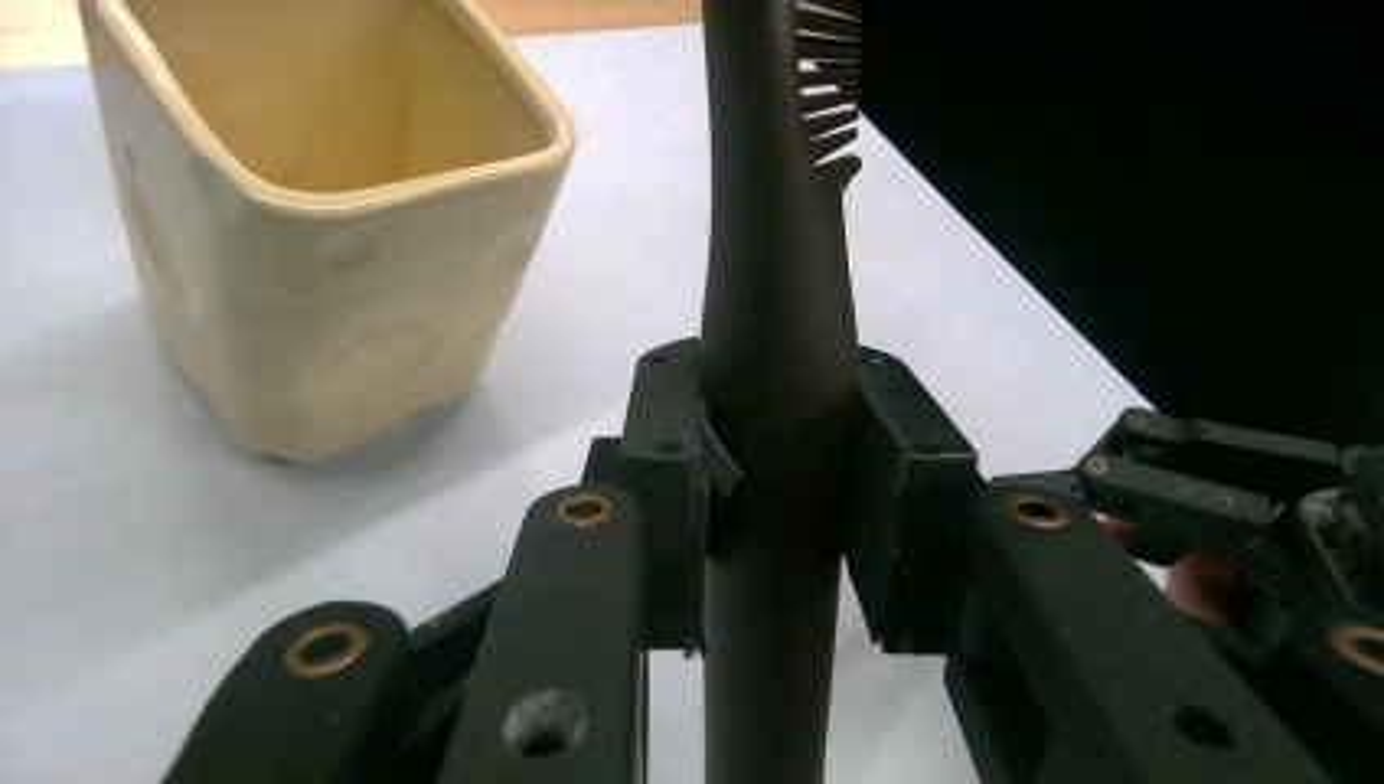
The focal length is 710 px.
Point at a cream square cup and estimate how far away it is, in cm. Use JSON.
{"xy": [337, 132], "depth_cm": 21.1}
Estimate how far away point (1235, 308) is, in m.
0.753
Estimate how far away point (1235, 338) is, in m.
0.760
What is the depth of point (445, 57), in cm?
19.2
